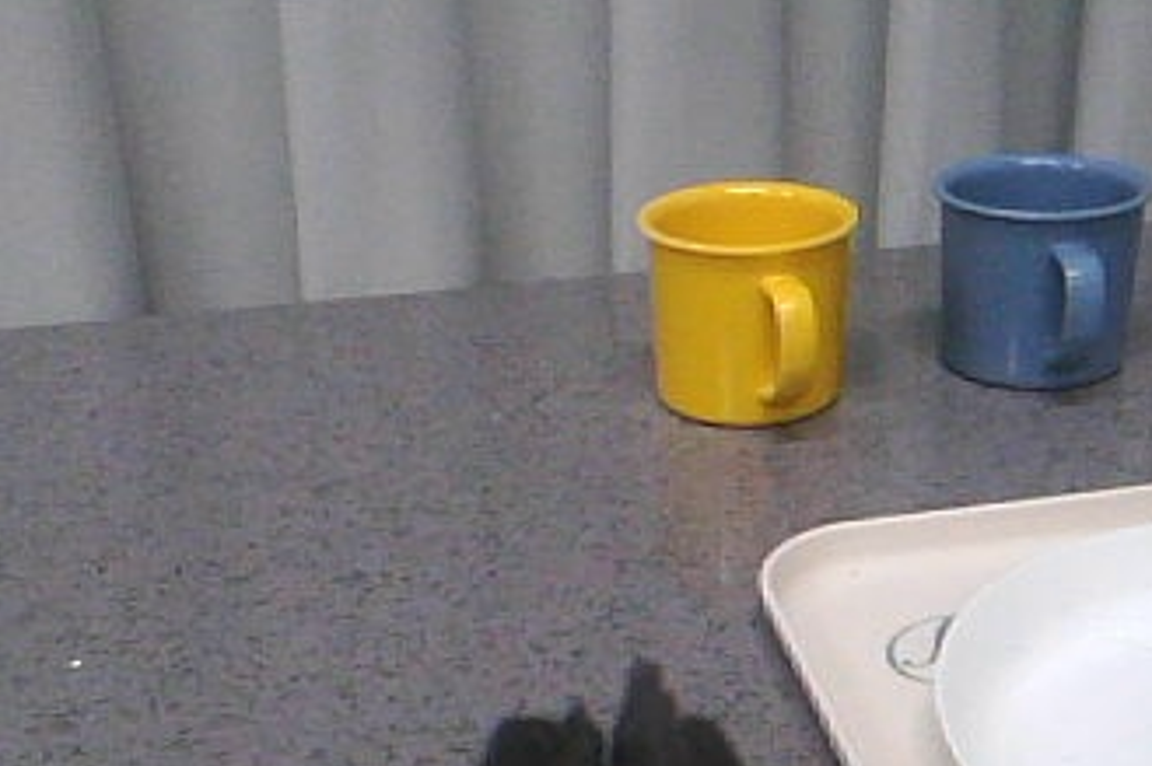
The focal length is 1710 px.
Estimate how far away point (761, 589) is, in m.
0.464
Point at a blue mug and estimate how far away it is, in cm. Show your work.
Position in the image: (1038, 229)
Edges: (943, 271), (1132, 271)
Apparent size = 1132 - 943 = 189 px
Actual size ≈ 6.5 cm
Depth = focal length * actual size / apparent size = 1710 * 6.5 / 189 = 58.8 cm
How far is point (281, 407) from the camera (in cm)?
62.5
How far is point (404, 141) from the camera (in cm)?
71.5
